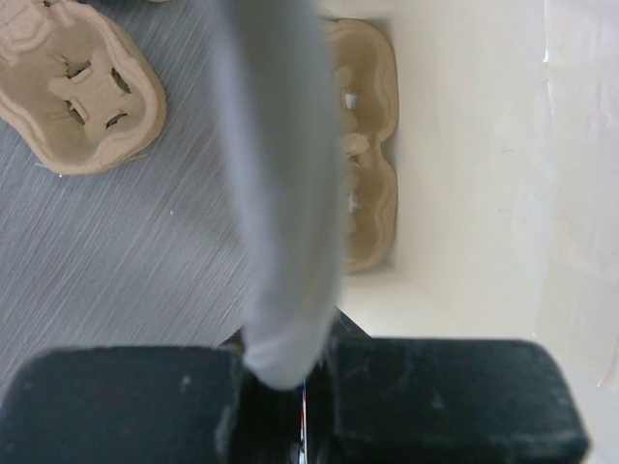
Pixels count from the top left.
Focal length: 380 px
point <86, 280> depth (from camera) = 36.6 cm
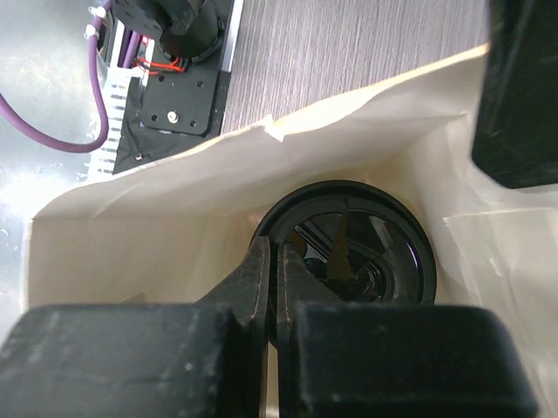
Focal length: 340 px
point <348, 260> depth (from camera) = 15.0 cm
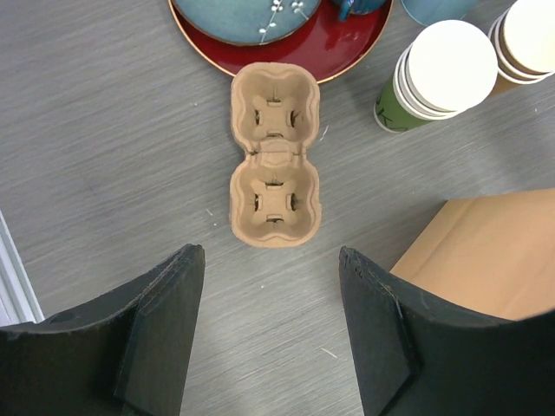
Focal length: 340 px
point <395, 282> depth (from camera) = 10.0 cm
